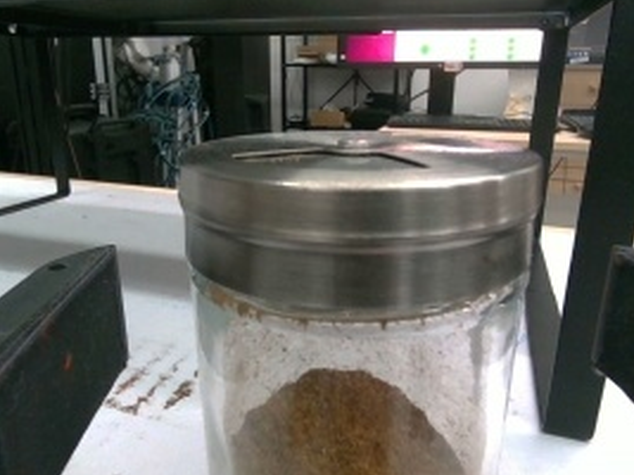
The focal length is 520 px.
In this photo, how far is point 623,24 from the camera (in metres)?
0.128

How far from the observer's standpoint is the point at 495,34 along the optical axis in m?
1.389

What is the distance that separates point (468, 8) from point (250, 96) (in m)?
2.266

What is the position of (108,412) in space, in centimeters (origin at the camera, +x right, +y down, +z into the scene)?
(-7.1, 6.0, 17.5)

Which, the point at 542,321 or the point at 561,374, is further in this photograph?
the point at 542,321

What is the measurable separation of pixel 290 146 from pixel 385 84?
3207 millimetres

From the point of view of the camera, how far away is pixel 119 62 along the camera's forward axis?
8.020 ft

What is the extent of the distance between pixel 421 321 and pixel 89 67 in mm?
2472

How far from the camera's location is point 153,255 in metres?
0.324

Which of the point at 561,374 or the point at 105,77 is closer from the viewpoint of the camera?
the point at 561,374

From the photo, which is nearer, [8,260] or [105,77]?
[8,260]

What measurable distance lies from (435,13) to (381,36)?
4.362ft

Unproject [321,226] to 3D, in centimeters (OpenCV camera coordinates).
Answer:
(0.1, -0.1, 5.6)

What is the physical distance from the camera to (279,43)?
2864mm

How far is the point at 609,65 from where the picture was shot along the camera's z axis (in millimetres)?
132

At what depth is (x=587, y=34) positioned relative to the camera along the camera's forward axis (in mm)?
1362

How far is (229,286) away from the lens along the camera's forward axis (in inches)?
2.54

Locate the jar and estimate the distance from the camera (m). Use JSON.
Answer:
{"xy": [359, 345], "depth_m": 0.062}
